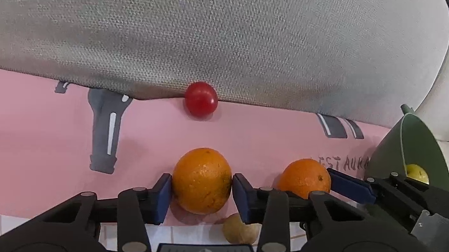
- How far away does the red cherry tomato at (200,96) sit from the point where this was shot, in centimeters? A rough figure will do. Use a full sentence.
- From the viewpoint of this photo, the red cherry tomato at (200,96) is 22 cm away.
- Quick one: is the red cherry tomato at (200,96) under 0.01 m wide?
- Nope
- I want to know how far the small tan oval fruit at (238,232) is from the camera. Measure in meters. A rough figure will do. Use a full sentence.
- Along the camera's viewing axis, the small tan oval fruit at (238,232) is 0.15 m out.
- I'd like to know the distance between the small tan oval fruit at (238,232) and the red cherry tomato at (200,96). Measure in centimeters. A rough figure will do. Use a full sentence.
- Between the small tan oval fruit at (238,232) and the red cherry tomato at (200,96), the distance is 12 cm.
